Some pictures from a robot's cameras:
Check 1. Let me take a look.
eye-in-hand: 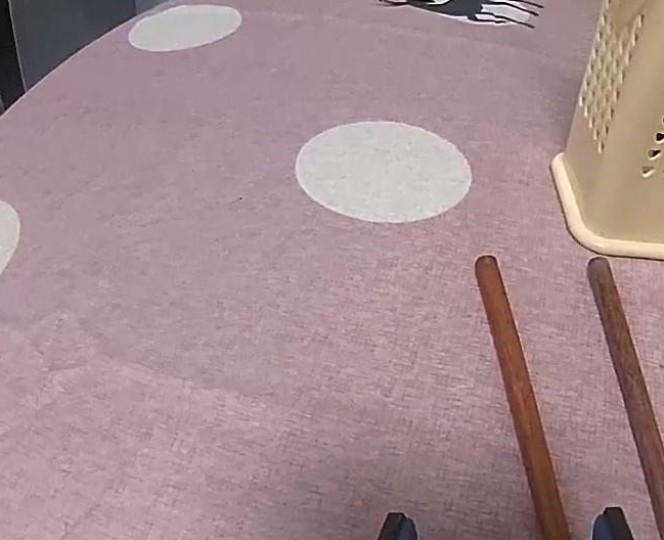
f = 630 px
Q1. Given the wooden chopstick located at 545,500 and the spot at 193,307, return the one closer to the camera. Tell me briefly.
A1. Looks like the wooden chopstick located at 545,500.

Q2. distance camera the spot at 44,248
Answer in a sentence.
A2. The depth is 22.7 cm.

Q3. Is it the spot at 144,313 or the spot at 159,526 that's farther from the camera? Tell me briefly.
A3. The spot at 144,313, by depth.

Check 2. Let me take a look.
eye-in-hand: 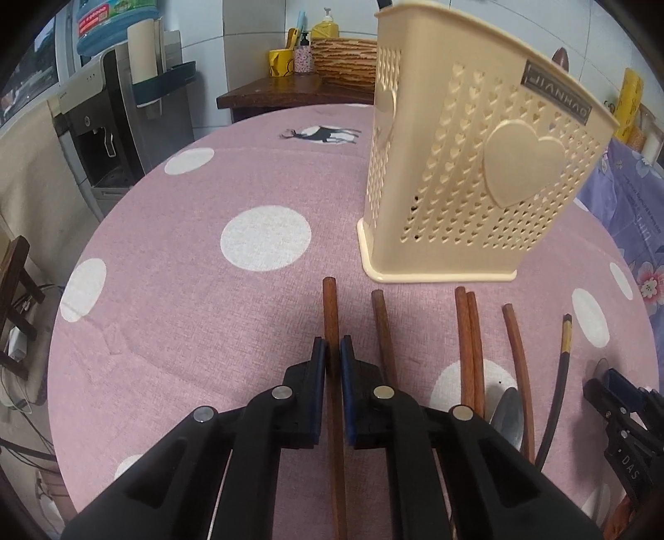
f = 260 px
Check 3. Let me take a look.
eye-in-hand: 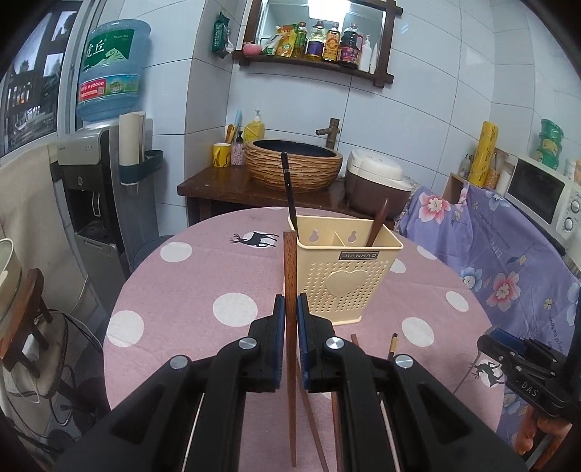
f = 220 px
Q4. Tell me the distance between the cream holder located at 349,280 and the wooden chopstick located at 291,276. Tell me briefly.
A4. Close to 17.3 cm.

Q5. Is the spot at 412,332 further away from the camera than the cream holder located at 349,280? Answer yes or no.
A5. Yes.

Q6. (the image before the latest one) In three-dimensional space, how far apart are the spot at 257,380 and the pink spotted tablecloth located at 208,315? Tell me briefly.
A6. About 5.3 cm apart.

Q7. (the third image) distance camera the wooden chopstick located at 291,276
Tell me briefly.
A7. Close to 11.9 cm.

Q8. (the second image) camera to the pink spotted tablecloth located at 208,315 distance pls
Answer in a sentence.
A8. I'd estimate 14.4 cm.

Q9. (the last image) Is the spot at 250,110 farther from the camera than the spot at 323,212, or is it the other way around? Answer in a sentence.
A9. That would be the spot at 250,110.

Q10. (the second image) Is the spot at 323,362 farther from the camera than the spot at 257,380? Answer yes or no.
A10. No.

